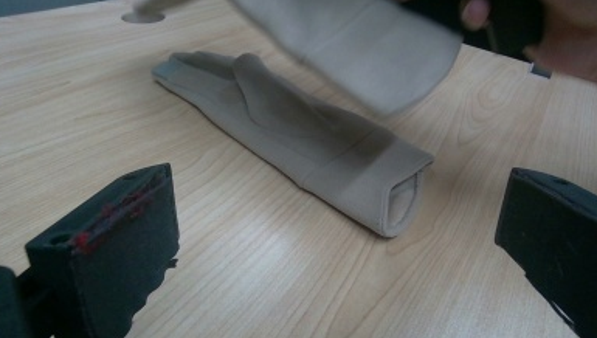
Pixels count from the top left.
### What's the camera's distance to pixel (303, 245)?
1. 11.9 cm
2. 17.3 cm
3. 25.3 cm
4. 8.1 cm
2.

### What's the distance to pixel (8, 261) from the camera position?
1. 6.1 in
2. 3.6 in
1.

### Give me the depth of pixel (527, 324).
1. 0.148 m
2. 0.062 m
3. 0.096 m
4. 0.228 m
1.

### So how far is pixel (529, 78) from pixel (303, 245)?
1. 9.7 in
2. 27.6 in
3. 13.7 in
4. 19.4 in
3.

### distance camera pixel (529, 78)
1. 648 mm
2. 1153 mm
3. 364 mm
3.

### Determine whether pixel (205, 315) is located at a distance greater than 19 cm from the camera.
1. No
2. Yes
1.

